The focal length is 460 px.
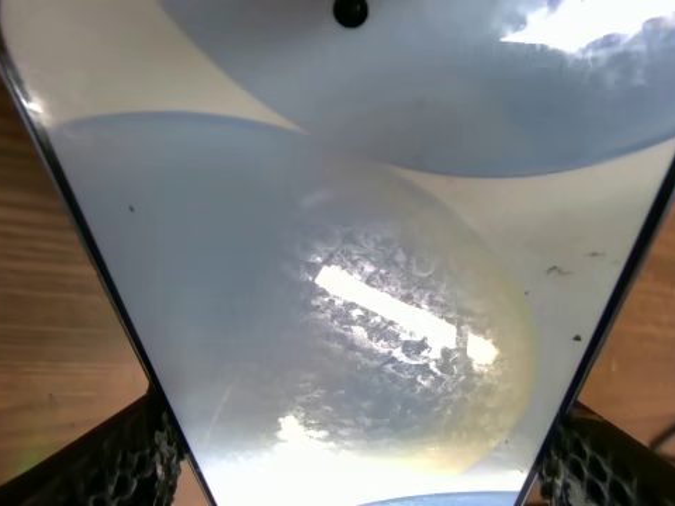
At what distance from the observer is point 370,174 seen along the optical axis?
0.195 ft

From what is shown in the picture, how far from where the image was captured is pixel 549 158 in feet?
0.183

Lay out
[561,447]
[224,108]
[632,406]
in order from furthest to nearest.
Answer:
1. [632,406]
2. [561,447]
3. [224,108]

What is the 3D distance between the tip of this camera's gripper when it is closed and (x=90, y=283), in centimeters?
6.4

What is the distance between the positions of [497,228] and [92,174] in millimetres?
55

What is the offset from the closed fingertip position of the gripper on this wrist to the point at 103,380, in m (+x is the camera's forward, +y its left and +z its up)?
(0.037, 0.071, -0.002)

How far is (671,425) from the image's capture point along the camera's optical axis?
242mm

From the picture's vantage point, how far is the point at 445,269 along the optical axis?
0.066m

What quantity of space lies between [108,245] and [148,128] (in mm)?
20

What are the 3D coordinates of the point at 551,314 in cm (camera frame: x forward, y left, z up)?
(6.9, -3.3, -1.0)

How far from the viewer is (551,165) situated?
56 millimetres

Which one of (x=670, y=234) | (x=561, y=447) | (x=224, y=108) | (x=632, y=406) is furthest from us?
(x=632, y=406)

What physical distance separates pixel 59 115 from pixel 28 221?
3.7 centimetres

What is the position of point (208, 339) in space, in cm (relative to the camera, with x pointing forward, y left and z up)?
(7.7, 2.1, -1.4)

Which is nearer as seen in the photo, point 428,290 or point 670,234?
point 428,290

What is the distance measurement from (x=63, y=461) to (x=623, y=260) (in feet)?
0.276

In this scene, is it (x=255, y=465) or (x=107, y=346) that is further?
(x=107, y=346)

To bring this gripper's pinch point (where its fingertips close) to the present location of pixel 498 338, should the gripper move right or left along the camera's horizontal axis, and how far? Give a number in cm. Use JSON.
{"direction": "right", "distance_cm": 2.0}

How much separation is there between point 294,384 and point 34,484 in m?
0.038

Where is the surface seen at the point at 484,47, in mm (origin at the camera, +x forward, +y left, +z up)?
(50, -16, 23)

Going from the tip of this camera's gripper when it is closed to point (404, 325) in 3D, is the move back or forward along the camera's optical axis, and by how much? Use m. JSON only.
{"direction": "back", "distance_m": 0.023}

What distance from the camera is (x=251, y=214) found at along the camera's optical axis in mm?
64

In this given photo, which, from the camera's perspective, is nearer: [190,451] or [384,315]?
[384,315]

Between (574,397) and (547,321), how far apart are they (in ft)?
0.068

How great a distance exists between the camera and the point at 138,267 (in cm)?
7.0

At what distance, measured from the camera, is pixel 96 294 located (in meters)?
0.103

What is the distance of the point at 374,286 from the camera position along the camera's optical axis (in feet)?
0.225
